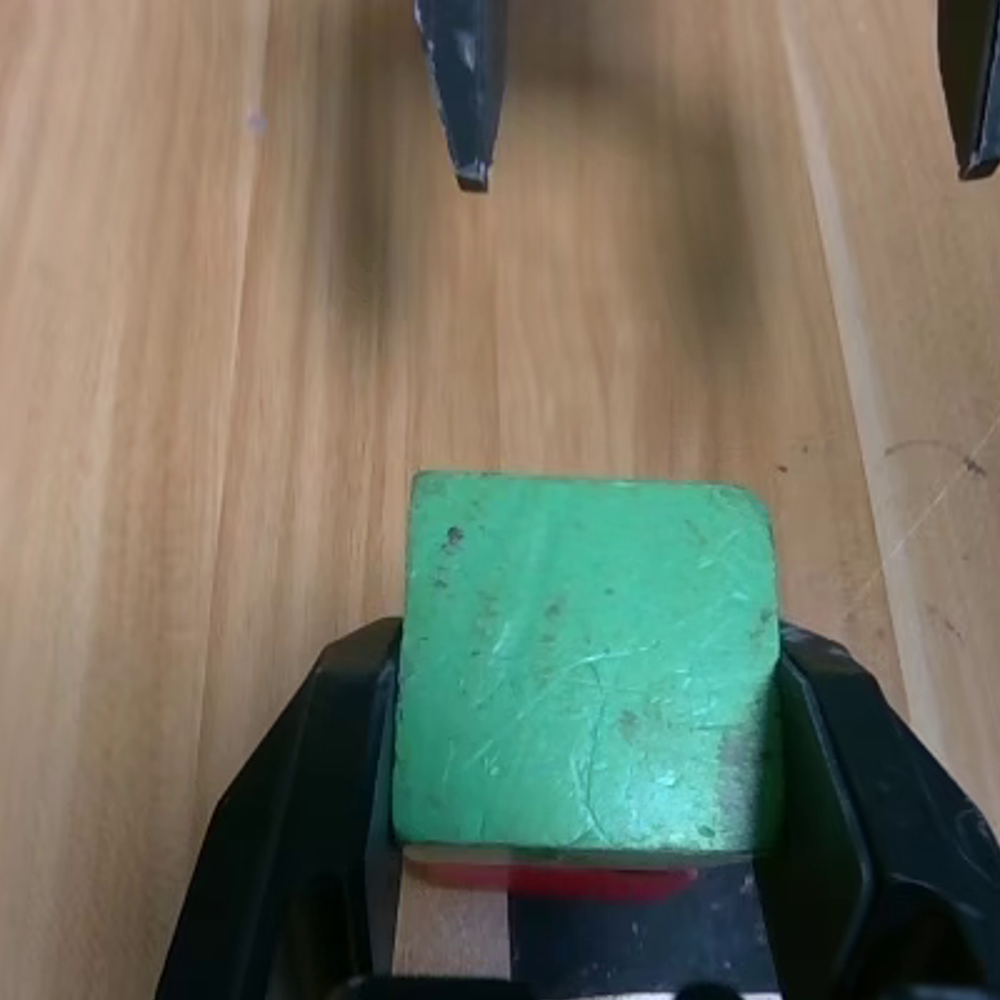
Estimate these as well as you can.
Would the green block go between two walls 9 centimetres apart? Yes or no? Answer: yes
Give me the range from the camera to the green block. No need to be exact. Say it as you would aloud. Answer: eleven centimetres
